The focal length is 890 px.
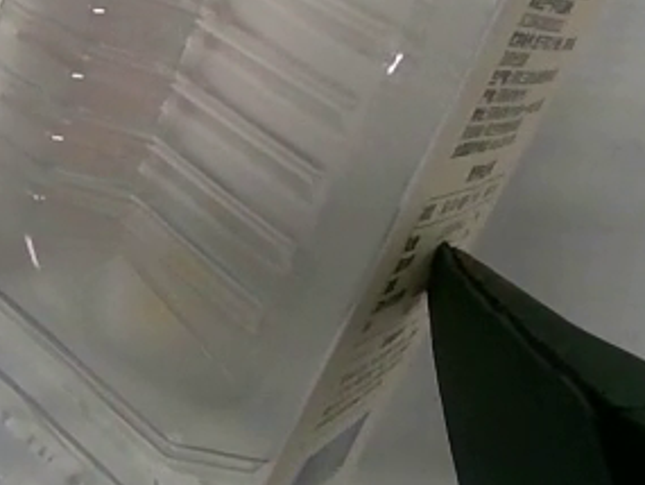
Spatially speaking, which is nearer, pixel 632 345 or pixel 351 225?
pixel 351 225

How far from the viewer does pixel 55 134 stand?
0.136 m

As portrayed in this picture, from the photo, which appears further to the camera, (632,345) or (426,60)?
(632,345)

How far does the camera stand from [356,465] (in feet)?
0.786

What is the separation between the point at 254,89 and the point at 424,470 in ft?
0.474

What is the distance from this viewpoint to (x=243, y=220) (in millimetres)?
128

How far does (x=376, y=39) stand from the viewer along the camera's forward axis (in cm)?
11.6

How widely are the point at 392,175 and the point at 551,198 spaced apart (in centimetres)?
9.4

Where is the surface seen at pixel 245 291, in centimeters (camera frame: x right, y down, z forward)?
(-1.1, 0.7, 13.1)

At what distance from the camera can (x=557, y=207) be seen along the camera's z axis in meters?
0.207

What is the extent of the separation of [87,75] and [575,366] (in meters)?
0.081

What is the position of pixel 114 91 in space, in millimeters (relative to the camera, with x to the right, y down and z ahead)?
(-32, -23, 131)

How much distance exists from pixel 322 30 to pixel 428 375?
12.8cm

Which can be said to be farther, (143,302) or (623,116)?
(623,116)

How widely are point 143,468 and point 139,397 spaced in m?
0.012

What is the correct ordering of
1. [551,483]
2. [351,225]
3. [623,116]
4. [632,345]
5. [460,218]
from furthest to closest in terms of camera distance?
[632,345]
[623,116]
[460,218]
[351,225]
[551,483]

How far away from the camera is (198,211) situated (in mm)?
130

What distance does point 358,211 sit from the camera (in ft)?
0.407

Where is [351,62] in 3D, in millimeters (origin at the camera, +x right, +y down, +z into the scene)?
(4, -24, 117)

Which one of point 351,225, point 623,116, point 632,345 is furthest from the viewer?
point 632,345

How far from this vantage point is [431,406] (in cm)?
23.1

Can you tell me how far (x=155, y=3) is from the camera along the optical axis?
0.126m
